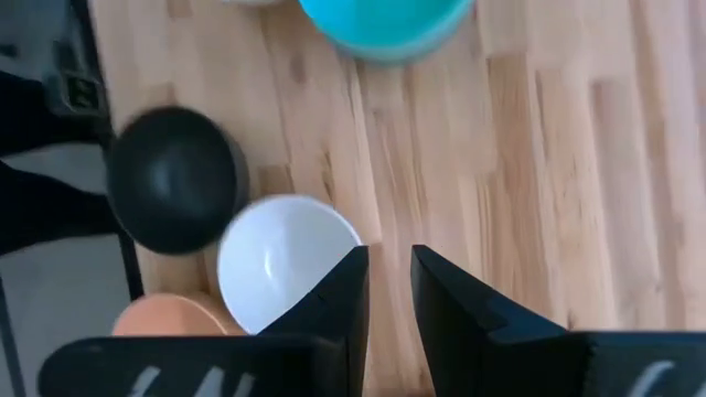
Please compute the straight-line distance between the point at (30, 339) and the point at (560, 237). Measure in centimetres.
200.0 centimeters
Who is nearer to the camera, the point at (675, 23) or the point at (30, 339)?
the point at (675, 23)
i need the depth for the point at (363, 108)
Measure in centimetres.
39.5 centimeters
